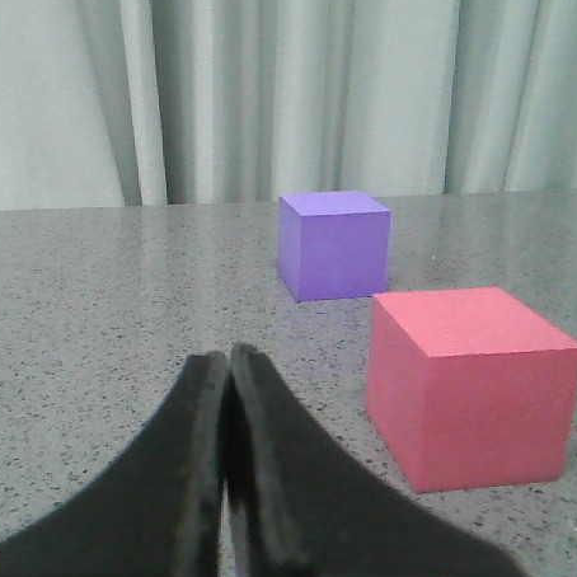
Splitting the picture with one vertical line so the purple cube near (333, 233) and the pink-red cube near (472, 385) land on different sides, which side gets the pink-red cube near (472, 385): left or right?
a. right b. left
a
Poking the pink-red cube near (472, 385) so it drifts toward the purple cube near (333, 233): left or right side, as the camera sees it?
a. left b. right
b
